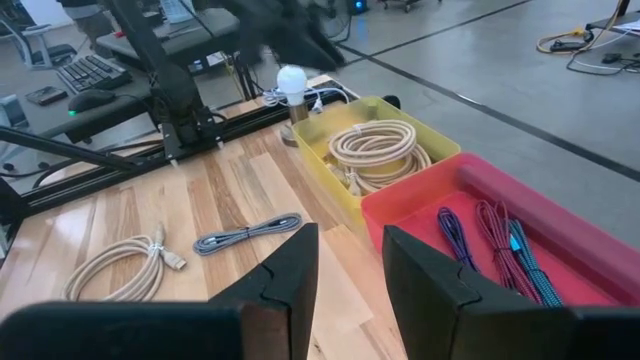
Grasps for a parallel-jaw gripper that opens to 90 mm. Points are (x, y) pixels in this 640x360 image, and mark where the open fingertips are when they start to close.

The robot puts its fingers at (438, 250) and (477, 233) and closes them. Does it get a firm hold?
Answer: Yes

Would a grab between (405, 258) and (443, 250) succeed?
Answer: No

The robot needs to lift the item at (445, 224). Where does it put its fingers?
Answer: [[436, 238], [473, 231]]

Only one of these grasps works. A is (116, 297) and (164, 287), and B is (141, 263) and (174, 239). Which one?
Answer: B

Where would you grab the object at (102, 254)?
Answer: [[143, 261], [172, 238]]

